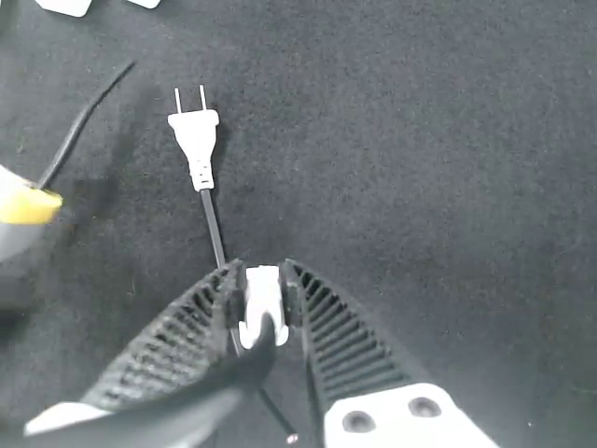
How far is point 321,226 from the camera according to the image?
0.200 meters

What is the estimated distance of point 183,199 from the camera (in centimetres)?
20.9

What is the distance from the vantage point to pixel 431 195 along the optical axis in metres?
0.199

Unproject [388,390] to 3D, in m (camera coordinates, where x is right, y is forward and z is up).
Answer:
(0.019, 0.083, -0.034)

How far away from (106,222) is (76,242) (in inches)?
0.67

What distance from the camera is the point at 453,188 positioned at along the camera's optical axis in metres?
0.198

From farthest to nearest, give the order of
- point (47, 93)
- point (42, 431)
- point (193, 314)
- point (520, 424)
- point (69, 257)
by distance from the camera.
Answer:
1. point (47, 93)
2. point (69, 257)
3. point (520, 424)
4. point (193, 314)
5. point (42, 431)

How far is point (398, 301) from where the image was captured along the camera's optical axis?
189 mm

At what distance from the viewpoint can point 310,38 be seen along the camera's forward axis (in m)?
0.222

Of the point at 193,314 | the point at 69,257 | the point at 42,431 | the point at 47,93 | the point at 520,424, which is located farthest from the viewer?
the point at 47,93

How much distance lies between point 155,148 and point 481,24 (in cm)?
17.7

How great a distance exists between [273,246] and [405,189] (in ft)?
0.223

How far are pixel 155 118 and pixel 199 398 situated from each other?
0.174 m

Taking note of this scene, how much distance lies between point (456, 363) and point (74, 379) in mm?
171

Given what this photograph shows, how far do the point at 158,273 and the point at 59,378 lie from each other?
0.212 feet

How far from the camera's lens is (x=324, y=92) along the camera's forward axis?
21.5cm

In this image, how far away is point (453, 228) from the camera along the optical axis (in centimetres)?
19.4

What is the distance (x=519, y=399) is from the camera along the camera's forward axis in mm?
177

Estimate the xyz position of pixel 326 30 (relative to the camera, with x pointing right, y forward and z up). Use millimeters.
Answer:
(18, 222, 98)

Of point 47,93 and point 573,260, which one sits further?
point 47,93

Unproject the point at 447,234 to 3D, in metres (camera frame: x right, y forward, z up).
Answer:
(0.070, 0.194, -0.008)

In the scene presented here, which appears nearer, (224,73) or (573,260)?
(573,260)

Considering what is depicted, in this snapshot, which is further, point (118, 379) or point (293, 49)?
point (293, 49)
